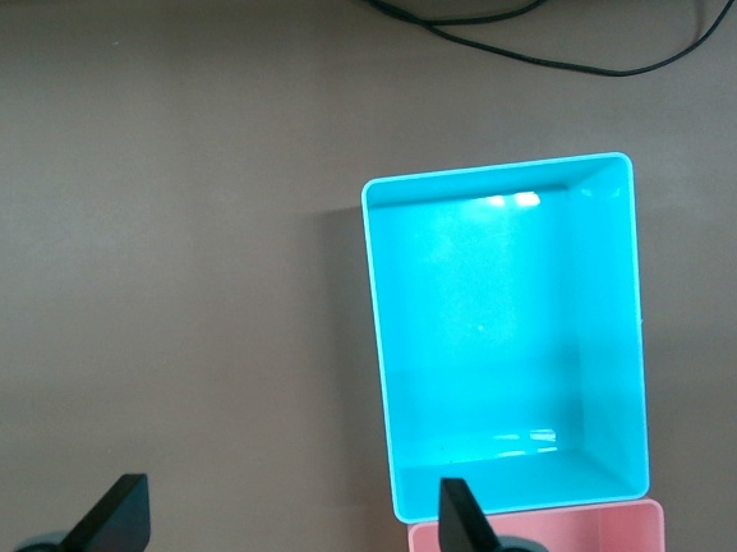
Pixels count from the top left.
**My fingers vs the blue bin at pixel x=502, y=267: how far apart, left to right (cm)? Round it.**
Should be 20 centimeters to the right.

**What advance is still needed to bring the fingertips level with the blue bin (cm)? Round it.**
Still 38 centimeters.

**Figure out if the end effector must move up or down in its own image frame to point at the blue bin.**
Up in the wrist-cam view.

